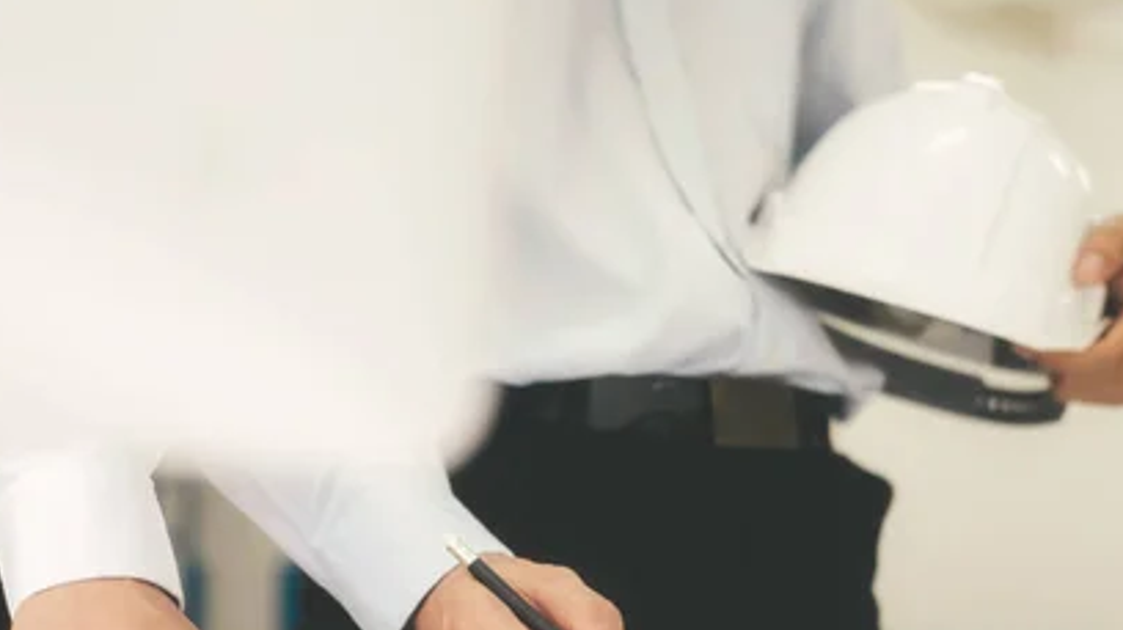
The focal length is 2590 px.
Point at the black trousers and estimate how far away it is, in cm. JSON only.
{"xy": [675, 584], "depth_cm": 160.7}
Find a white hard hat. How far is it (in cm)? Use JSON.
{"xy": [939, 246], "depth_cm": 151.8}
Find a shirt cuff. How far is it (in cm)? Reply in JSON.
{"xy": [75, 524], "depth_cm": 142.4}
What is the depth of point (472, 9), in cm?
170.2
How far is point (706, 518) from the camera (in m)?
1.606
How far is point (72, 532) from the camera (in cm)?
142.2
